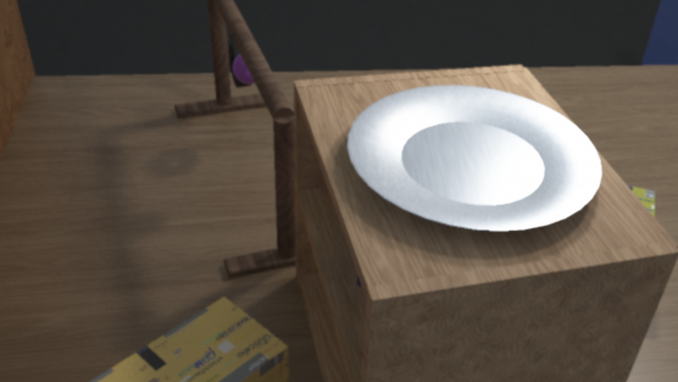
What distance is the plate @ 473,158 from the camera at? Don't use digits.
Six hundred eighty-four millimetres
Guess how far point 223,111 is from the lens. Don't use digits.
One thousand two hundred seventy-nine millimetres
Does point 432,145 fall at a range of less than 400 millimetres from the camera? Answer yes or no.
No
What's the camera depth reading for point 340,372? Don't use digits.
Eight hundred twenty-nine millimetres
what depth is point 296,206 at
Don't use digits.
Eight hundred eighty-four millimetres
